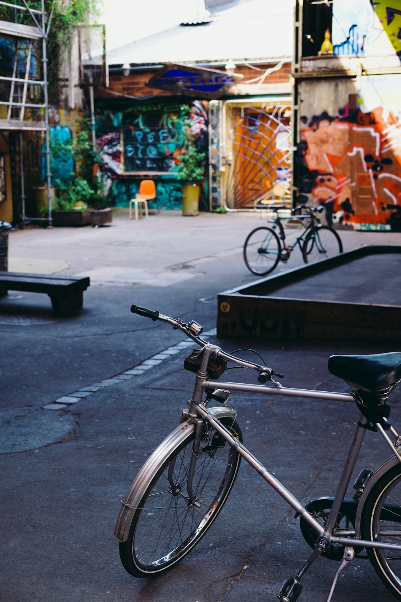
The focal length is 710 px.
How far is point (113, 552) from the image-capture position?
3449mm

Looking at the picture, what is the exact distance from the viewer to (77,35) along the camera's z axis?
2119 cm

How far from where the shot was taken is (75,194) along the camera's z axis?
68.5 ft

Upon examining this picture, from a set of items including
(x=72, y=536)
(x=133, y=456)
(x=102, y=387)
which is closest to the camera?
(x=72, y=536)

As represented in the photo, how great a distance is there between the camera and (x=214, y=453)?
11.0 ft

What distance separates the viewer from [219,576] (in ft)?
10.6

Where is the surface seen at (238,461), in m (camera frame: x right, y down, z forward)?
(0.19, 0.78, 3.47)

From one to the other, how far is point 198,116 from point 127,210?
3.87 meters

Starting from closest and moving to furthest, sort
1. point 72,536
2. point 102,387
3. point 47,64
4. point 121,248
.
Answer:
point 72,536 < point 102,387 < point 121,248 < point 47,64

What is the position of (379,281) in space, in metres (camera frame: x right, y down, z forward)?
(2.49, -0.27, 9.90)

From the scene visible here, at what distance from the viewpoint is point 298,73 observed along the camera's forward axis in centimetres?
1741

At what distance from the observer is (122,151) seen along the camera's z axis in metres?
24.1

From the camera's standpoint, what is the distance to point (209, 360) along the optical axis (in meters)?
3.06

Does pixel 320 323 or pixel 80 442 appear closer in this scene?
pixel 80 442

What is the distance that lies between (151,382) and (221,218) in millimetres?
15115

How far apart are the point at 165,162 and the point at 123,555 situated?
2140cm

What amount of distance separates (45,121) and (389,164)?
370 inches

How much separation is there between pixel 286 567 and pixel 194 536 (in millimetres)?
457

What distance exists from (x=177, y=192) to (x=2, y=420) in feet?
61.4

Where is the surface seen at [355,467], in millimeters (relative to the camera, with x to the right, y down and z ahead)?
(957, 1032, 4398)

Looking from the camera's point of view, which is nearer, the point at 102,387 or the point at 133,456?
the point at 133,456

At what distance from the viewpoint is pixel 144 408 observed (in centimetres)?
558

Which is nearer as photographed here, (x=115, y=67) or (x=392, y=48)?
(x=392, y=48)
